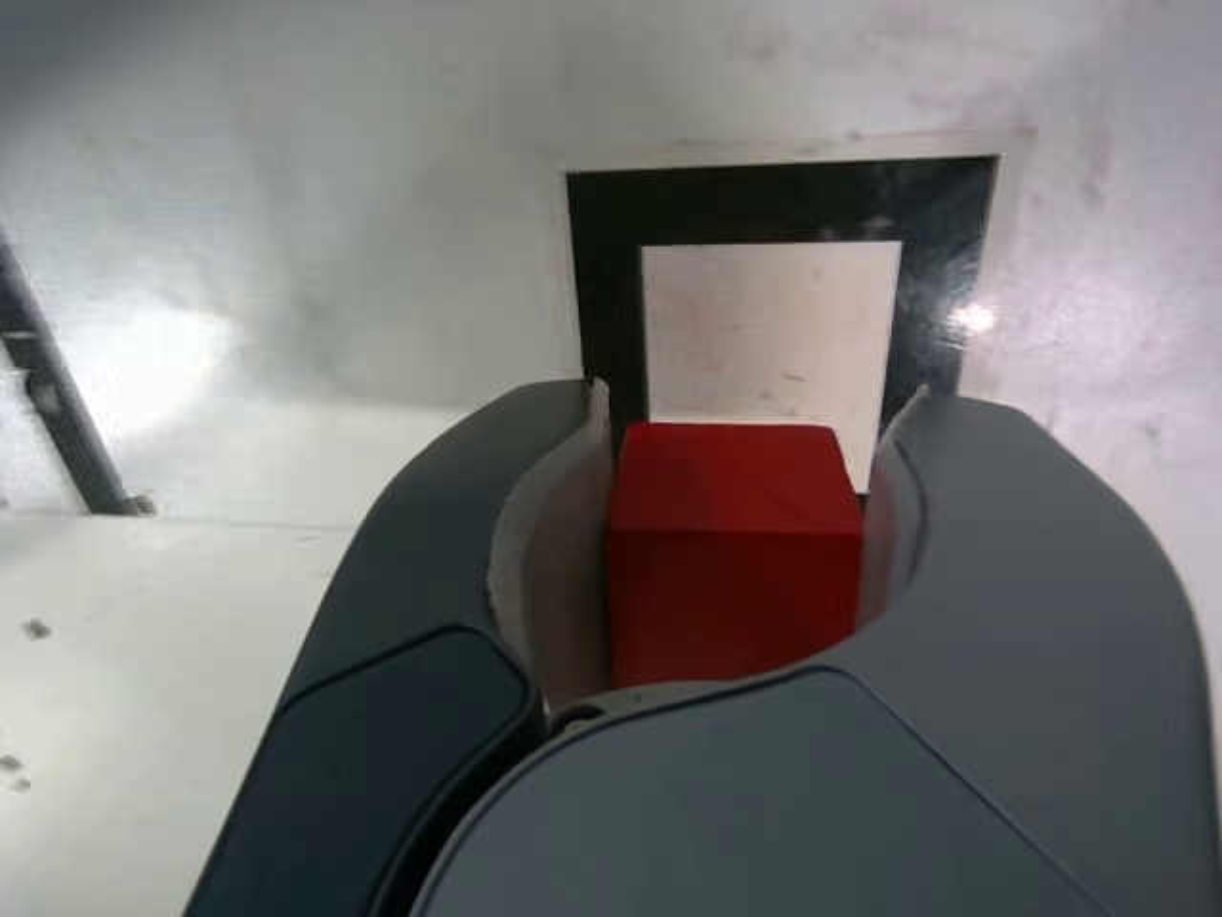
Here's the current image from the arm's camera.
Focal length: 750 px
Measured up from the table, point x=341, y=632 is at 5.3 inches.
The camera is 7.3 inches above the table.
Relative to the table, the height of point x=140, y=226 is 0.0 inches.
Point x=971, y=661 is 5.3 inches above the table.
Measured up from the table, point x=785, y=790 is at 5.9 inches.
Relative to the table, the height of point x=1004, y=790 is 5.8 inches.
